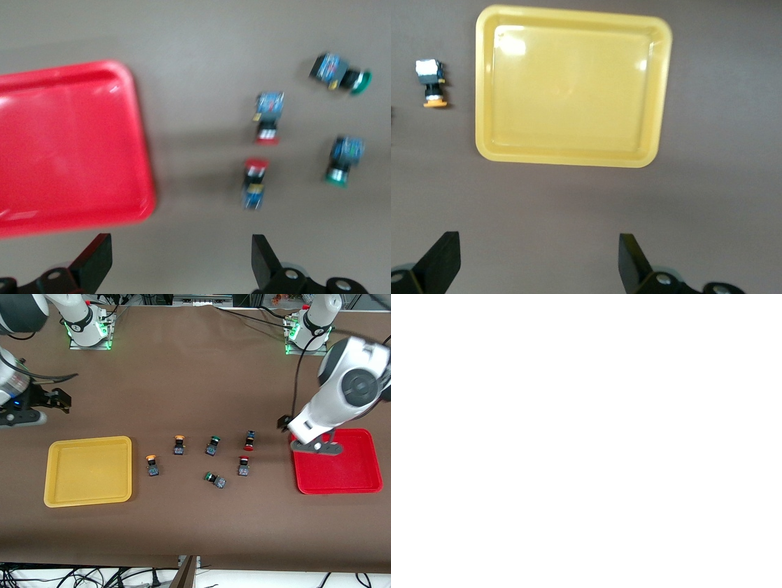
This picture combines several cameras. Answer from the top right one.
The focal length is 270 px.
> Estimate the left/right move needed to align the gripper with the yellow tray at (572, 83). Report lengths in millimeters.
Just about 37 millimeters right.
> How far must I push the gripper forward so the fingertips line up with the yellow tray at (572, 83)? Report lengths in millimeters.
Close to 350 millimeters.
